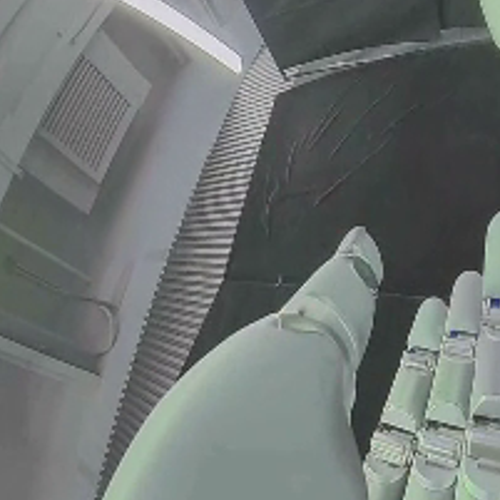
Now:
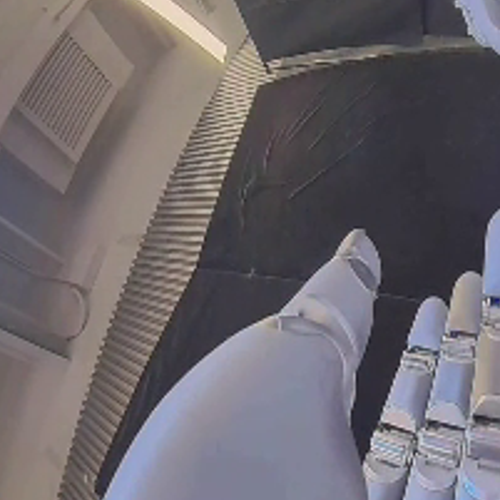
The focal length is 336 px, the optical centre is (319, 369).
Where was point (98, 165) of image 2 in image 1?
[121, 183]
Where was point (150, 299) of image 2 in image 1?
[179, 314]
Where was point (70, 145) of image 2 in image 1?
[93, 166]
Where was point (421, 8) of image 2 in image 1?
[438, 3]
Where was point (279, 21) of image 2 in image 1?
[294, 27]
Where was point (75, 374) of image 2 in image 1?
[107, 389]
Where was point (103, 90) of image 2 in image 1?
[122, 110]
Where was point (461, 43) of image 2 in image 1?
[480, 35]
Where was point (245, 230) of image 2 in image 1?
[271, 239]
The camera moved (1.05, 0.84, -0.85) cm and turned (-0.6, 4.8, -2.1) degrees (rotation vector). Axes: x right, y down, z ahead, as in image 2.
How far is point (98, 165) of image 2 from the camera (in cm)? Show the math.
In image 1: (121, 183)
Lens distortion: too large to triangulate
Estimated depth ≈ 157.1 cm
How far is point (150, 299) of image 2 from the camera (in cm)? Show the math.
In image 1: (179, 314)
Lens distortion: too large to triangulate
Estimated depth ≈ 122.9 cm
